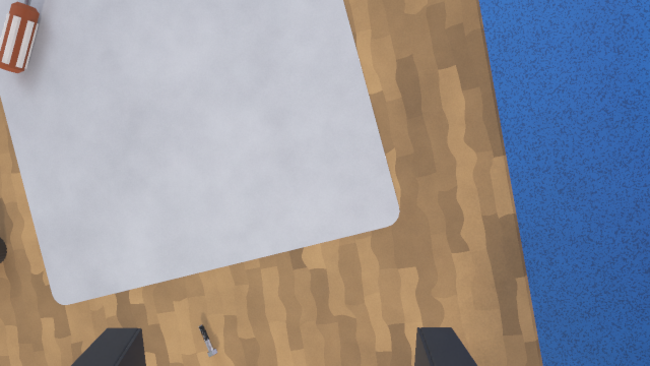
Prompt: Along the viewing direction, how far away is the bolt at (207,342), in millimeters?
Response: 323

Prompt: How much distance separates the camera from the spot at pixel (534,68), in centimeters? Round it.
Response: 91

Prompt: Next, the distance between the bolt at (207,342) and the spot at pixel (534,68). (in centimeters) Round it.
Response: 84

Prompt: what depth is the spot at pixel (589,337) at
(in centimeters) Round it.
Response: 91

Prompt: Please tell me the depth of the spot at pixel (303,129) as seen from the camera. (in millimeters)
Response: 307

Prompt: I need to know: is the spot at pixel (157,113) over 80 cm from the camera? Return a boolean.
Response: False

